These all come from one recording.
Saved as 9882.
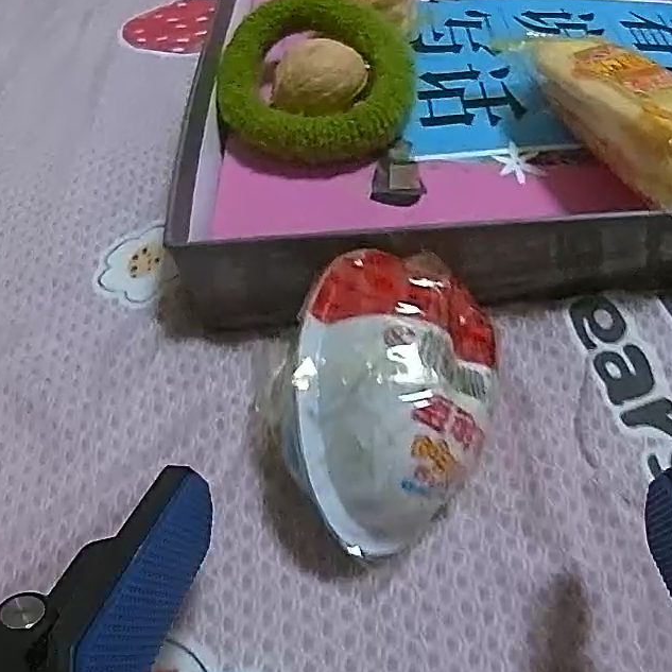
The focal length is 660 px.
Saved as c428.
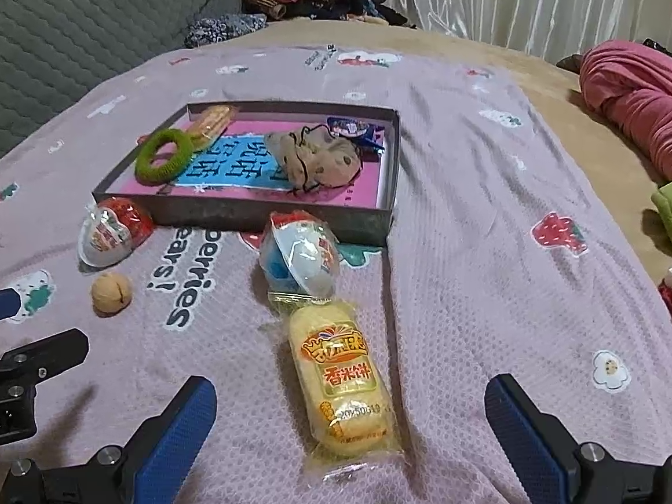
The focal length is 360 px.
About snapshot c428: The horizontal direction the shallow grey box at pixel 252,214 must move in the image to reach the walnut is left.
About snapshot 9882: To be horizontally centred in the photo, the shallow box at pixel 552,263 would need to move left.
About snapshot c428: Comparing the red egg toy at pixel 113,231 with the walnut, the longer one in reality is the red egg toy.
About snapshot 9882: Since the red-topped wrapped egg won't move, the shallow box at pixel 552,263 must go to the left in the image to meet it.
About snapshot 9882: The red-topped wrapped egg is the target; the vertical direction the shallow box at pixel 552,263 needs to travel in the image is down.
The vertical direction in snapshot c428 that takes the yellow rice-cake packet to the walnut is up.
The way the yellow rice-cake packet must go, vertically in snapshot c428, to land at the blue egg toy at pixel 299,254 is up.
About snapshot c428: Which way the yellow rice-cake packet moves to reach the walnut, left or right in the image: left.
